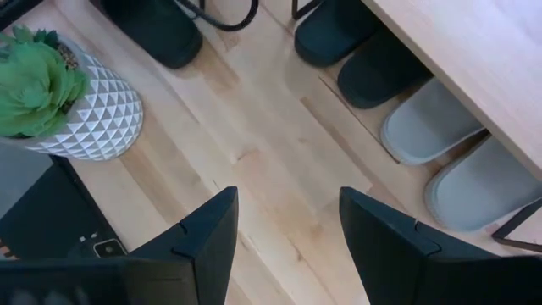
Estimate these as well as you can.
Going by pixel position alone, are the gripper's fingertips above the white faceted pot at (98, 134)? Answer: no
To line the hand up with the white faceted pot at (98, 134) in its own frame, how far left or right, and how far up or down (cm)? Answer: 21.3cm to the left, 4.0cm down
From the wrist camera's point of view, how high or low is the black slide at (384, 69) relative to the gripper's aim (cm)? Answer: 3.0cm up
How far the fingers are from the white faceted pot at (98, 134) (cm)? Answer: roughly 30.8cm
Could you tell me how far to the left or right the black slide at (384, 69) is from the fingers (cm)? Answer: 14.2cm to the right
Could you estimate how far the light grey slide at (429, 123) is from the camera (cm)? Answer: roughly 35.4cm
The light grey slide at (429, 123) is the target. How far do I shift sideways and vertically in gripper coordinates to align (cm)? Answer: 19.4cm to the right, 3.4cm down
